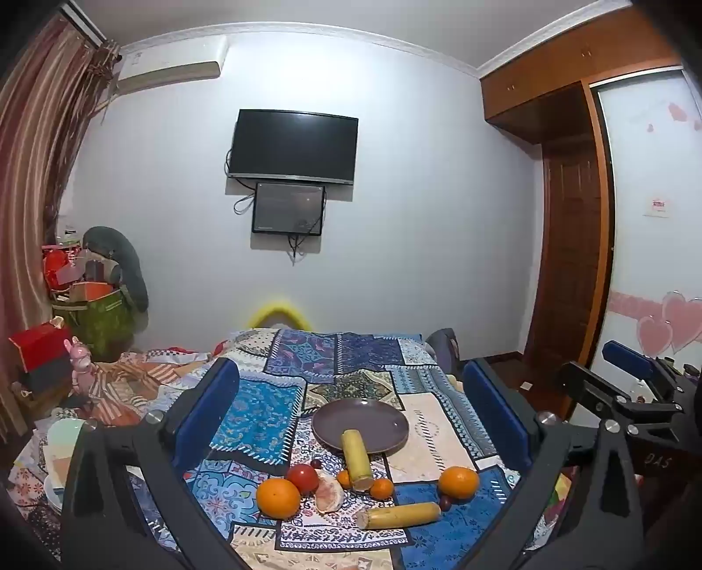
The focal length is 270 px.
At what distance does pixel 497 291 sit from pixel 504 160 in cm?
108.6

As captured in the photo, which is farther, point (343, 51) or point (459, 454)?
point (343, 51)

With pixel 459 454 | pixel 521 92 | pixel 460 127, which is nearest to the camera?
pixel 459 454

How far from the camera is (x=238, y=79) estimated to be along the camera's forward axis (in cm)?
125.3

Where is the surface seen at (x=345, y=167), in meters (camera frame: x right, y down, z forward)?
(-0.034, -0.668, 1.464)

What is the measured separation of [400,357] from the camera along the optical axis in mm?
817

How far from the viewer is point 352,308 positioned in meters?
1.678

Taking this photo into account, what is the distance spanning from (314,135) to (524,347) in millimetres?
2400

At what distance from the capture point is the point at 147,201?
4.119 ft

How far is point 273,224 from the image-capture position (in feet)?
4.637

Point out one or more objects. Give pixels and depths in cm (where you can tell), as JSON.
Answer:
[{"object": "peeled citrus", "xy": [328, 494], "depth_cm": 30.3}, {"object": "red tomato", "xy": [302, 477], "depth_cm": 31.0}, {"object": "wardrobe", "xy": [565, 218], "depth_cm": 162.5}, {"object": "pink toy", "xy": [80, 363]}, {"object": "purple plate", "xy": [377, 415], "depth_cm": 53.3}, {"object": "patchwork cloth", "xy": [258, 402], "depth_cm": 51.2}]

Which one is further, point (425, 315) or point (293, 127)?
point (425, 315)

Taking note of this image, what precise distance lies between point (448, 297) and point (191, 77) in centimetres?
237.5

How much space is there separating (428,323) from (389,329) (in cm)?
29.7

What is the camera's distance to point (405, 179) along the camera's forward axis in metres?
1.621

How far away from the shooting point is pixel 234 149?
1293 mm

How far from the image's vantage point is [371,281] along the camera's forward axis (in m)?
1.677

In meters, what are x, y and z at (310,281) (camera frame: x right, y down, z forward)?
(-0.243, -0.005, 1.591)
